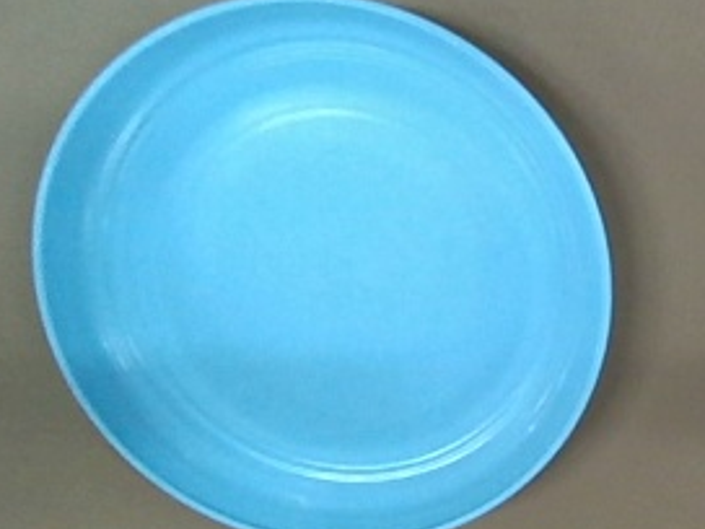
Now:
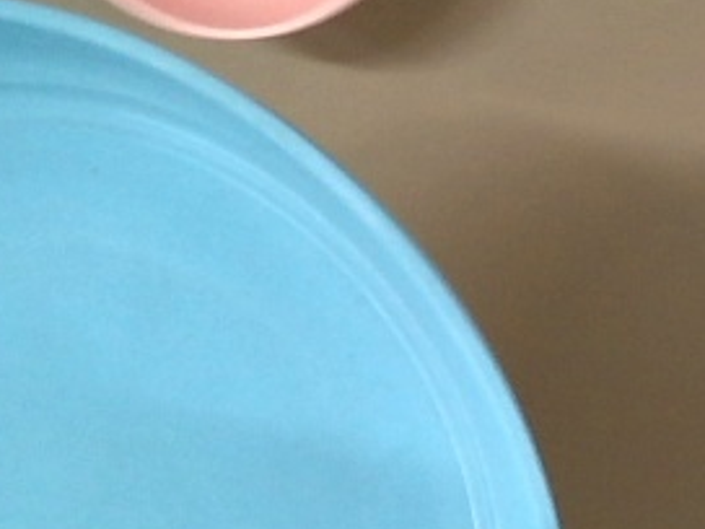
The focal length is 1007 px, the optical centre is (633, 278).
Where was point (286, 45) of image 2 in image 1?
out of view
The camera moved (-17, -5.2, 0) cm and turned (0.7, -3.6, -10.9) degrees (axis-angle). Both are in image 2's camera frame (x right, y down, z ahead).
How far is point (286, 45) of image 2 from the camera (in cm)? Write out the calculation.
In image 1: out of view, so can't triangulate
Depth by eye ≈ 36.6 cm
